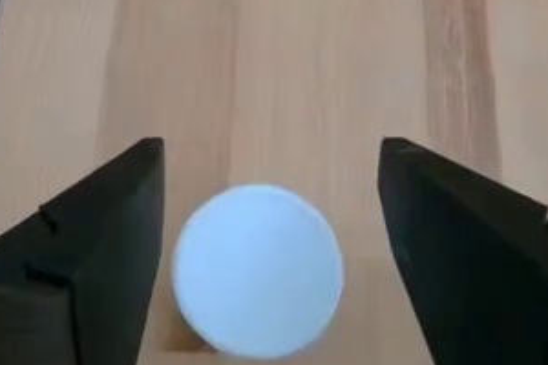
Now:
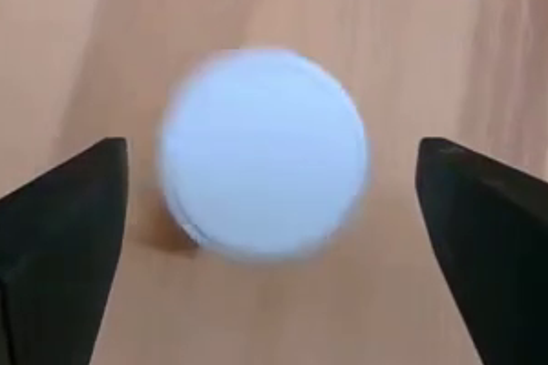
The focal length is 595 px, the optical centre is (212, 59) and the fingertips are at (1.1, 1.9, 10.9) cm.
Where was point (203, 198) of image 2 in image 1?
[208, 314]
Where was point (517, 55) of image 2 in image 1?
[466, 127]
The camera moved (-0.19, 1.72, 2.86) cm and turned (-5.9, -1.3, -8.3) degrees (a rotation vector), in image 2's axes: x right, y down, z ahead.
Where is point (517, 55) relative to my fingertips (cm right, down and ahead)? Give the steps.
Same point in image 1: (466, 127)
Lens distortion: small
Without the rotation = (466, 127) rotated by (5.9, 1.3, 8.3) degrees = (471, 103)
Disparity in y = 103 - 55 = 48 px
Pixels from centre = 103 - 59 = 44 px
Depth = (focal length × move down - pixels from centre × move ahead) / disparity = (595 × 1.72 - 44 × 2.86) / 48 = (1023.4 - 125.84) / 48 = 897.56 / 48 = 18.7 cm
Right of the camera = (x - centre x) × depth / focal length = (517 - 212) × 18.7 / 595 = 9.6 cm
Down from the camera = (y - centre y) × depth / focal length = (55 - 59) × 18.7 / 595 = -0.1 cm
From the fingertips = (right, down, depth) - fingertips = (9.6, -0.1, 18.7) - (1.1, 1.9, 10.9) = (8.5, -2.0, 7.8) cm
Between the fingers? no
